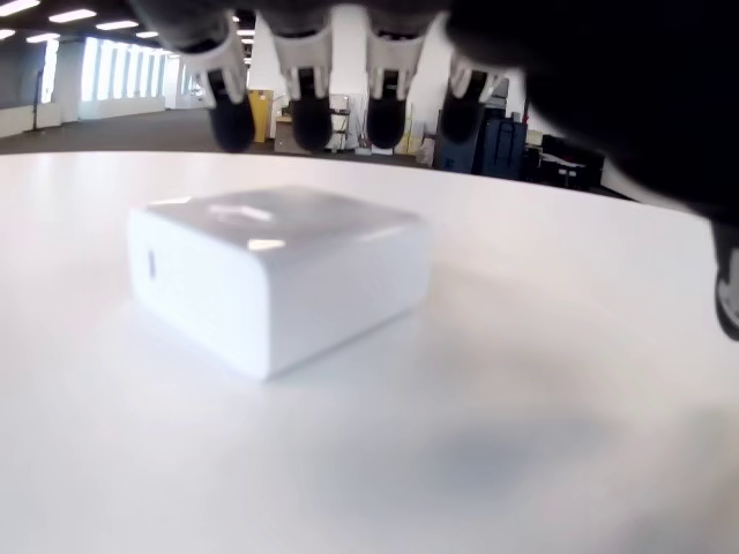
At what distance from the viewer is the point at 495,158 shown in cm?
454.0

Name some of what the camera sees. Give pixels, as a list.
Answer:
- white square charger (277, 271)

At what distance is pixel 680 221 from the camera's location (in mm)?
422
